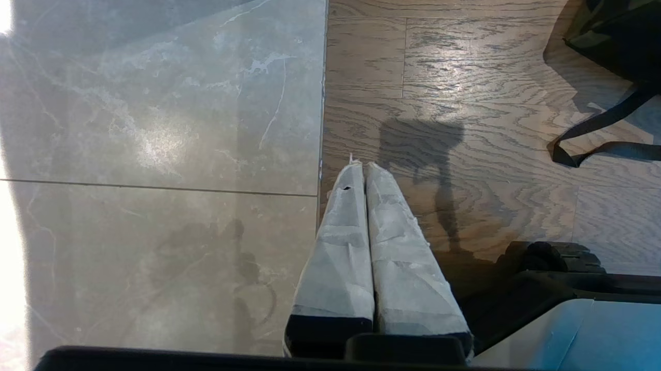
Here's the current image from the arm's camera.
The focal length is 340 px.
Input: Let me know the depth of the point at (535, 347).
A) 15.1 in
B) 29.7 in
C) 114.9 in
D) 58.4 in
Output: A
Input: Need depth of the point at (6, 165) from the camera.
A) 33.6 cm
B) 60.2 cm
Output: B
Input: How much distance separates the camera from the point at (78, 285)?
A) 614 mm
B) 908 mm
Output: A
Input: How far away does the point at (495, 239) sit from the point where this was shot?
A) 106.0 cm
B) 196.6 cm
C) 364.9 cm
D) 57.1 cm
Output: D
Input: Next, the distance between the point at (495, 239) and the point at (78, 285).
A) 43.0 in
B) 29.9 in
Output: B
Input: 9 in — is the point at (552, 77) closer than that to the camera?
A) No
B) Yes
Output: A
